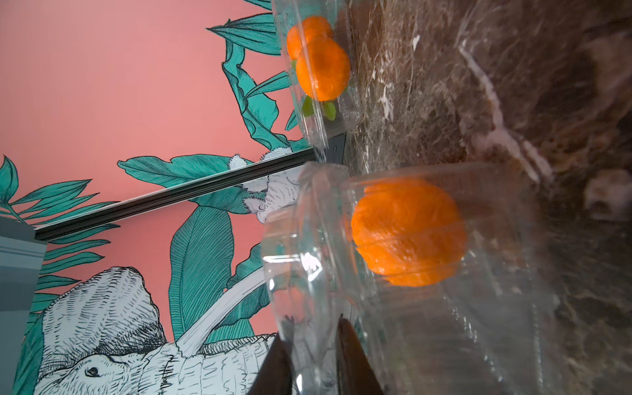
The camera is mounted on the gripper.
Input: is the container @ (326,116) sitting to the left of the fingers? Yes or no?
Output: no
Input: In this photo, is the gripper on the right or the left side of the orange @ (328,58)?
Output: left
